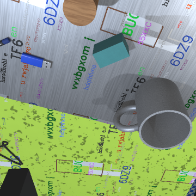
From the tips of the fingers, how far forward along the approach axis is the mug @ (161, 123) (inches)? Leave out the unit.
9.0
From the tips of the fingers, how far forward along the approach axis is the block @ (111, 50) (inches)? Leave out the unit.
8.9
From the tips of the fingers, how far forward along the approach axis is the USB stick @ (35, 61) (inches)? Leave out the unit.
9.8
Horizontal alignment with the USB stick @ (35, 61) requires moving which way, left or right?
left
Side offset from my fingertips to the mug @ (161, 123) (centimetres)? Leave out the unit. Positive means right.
+7.5
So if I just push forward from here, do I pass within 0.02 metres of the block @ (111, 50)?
Nope
